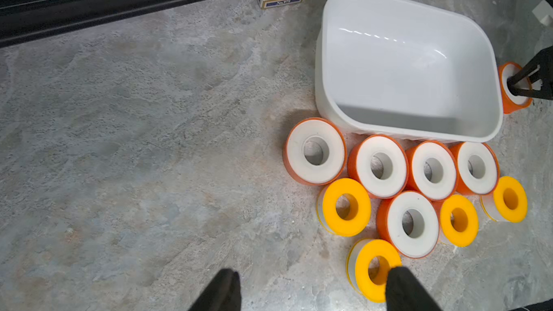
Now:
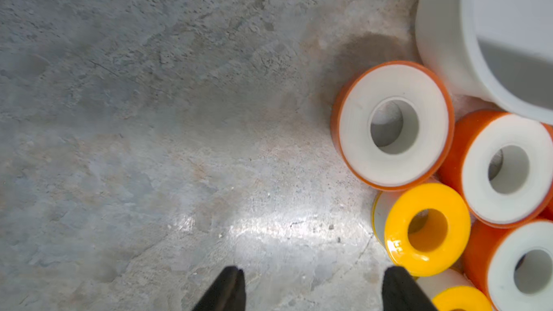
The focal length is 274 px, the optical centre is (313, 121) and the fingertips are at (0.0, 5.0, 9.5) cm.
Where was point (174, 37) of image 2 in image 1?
[192, 123]
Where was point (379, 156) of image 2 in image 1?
[311, 167]
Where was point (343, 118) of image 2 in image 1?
[288, 149]
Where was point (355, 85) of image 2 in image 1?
[291, 132]
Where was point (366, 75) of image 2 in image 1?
[296, 127]
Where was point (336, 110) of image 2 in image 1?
[285, 147]
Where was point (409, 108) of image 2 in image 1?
[322, 141]
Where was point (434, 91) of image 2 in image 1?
[333, 131]
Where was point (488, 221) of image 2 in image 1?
[378, 195]
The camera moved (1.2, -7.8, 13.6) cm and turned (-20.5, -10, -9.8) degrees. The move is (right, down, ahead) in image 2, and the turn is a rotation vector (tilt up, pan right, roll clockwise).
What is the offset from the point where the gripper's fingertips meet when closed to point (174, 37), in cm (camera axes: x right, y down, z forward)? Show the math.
Same point in image 1: (192, 123)
Lens distortion: small
With the camera's turn undone = (192, 123) rotated by (20.5, 10, 9.8) degrees = (249, 6)
Parallax in x = 249 - 174 = 75 px
Pixels from centre = 249 - 313 = -64 px
Depth = (focal length * move right - pixels from centre * move ahead) / parallax = (274 * 1.2 - (-64) * 13.6) / 75 = (328.8 - (-870.4)) / 75 = 1199.2 / 75 = 16.0 cm
Right of the camera ~ -8.1 cm
Down from the camera ~ -4.6 cm
Offset = (right, down, depth) - fingertips = (-8.1, -4.6, 16.0) - (0.0, 5.0, 9.5) = (-8.1, -9.6, 6.5) cm
Would closing now pinch that exact spot? no
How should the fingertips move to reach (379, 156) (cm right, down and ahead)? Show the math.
Same point in image 1: (311, 167)
Lens distortion: small
With the camera's turn undone = (311, 167) rotated by (20.5, 10, 9.8) degrees = (360, 71)
Parallax in y = 71 - 156 = -85 px
Pixels from centre = 71 - 121 = -50 px
Depth = (focal length * move down - pixels from centre * move ahead) / parallax = (274 * (-7.8) - (-50) * 13.6) / (-85) = (-2137.2 - (-680)) / (-85) = -1457.2 / (-85) = 17.1 cm
Right of the camera ~ 4.1 cm
Down from the camera ~ 2.0 cm
Offset = (right, down, depth) - fingertips = (4.1, 2.0, 17.1) - (0.0, 5.0, 9.5) = (4.1, -3.0, 7.6) cm
Would closing now pinch that exact spot? no
